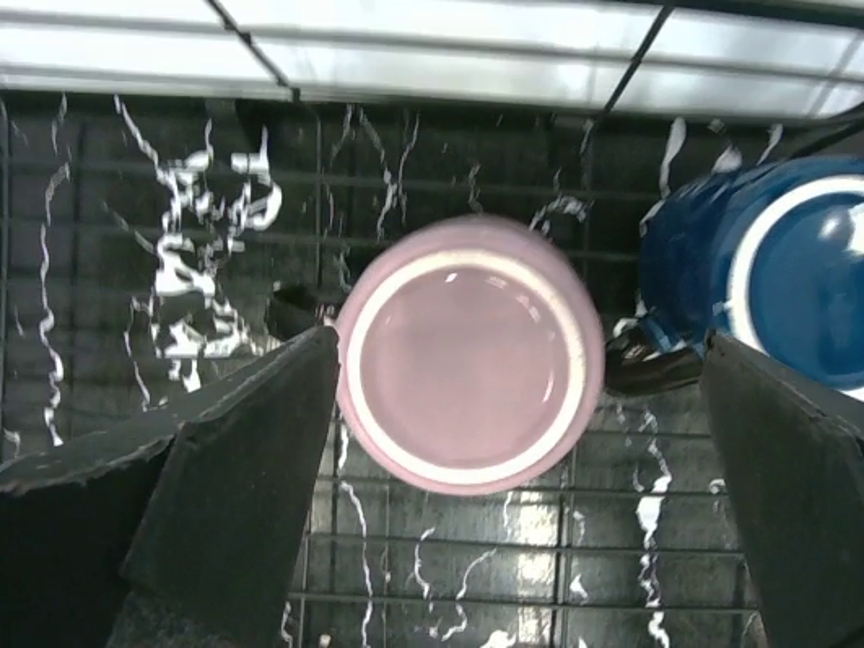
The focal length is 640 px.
### Any idea how wide the mauve cup at <471, 331> is?
0.080m

### Looking at this photo, what's the depth of the mauve cup at <471, 331>?
0.188m

### What's the depth of the dark navy blue cup at <814, 258> in this frame?
0.193m

